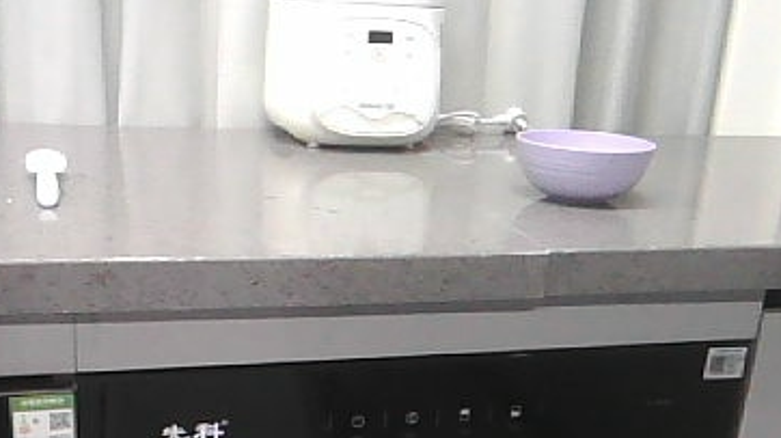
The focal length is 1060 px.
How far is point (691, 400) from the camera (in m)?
0.976
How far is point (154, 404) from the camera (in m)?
0.832
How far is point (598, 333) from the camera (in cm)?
92.3
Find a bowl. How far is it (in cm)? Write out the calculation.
Pixel: (592, 167)
Opposite edges: (521, 166), (648, 166)
Size in pixels = 648 − 521 = 127 px
Real size ≈ 12.0 cm
Distance = focal length × real size ÷ size in pixels = 1060 × 12.0 ÷ 127 = 100.2 cm
